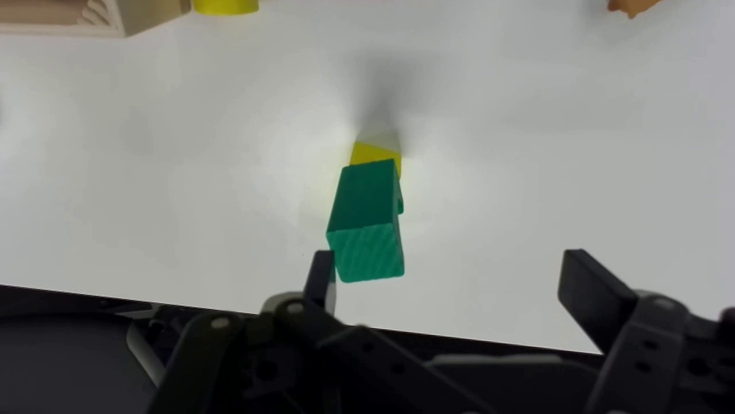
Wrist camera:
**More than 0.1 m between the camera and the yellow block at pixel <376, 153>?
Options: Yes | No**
Yes

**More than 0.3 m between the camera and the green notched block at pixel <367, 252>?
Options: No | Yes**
No

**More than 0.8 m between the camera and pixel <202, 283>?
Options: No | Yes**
No

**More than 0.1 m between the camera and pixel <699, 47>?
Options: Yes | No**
Yes

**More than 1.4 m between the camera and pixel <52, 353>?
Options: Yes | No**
No

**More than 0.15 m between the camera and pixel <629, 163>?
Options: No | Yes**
Yes

